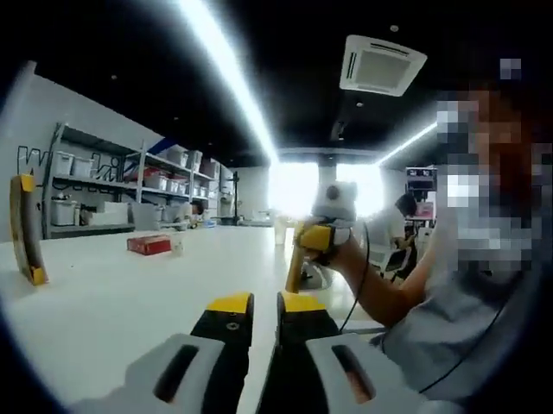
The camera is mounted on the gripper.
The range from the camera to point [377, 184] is 490 cm.
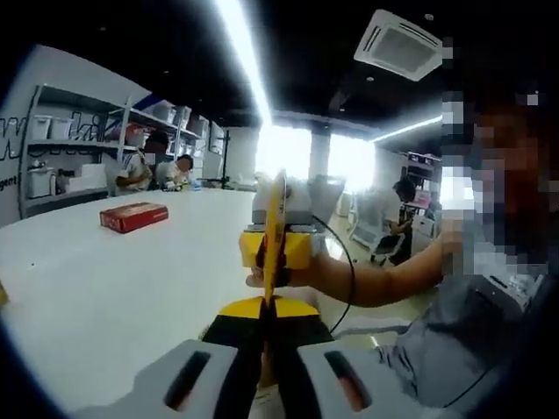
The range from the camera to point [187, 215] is 74 cm.
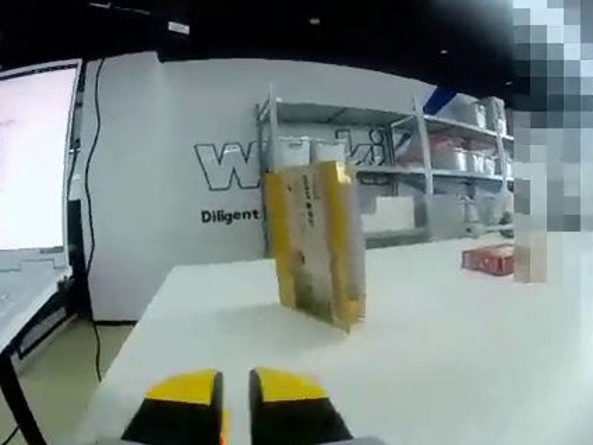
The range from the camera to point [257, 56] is 279 cm.
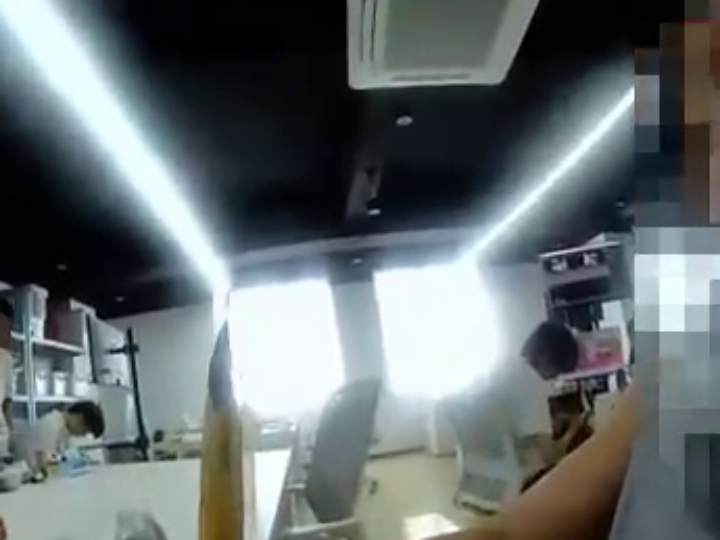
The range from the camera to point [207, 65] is 218 cm.
